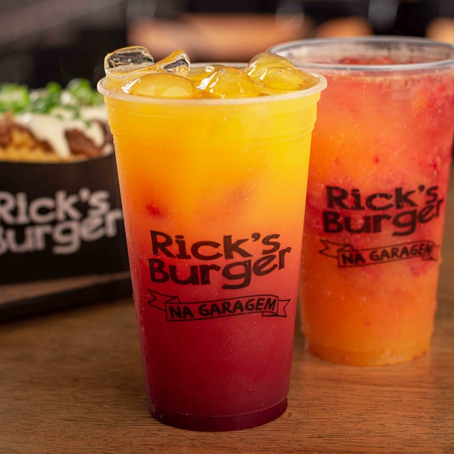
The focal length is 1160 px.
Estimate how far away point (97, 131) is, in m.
0.71
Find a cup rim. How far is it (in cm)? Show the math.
Position in the image: (215, 101)
Edges: (105, 96), (325, 86)
Size in the image = √((325 - 105)² + (96 - 86)²) = 220 px
Actual size ≈ 9.3 cm
Distance from the camera = focal length × actual size / size in the image = 1160 × 9.3 / 220 = 49.0 cm
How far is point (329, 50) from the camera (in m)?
0.62
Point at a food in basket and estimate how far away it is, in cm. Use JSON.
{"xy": [12, 126], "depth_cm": 70.0}
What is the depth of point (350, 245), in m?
0.58
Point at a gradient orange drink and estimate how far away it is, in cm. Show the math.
Position in the image: (214, 247)
Edges: (209, 70), (217, 429)
Size in the image = √((217 - 209)² + (429 - 70)²) = 359 px
Actual size ≈ 15.9 cm
Distance from the camera = focal length × actual size / size in the image = 1160 × 15.9 / 359 = 51.4 cm
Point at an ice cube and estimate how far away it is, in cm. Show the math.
Position in the image: (161, 86)
Edges: (124, 85), (195, 87)
Size in the image = √((195 - 124)² + (87 - 85)²) = 71 px
Actual size ≈ 3.0 cm
Distance from the camera = focal length × actual size / size in the image = 1160 × 3.0 / 71 = 49.0 cm
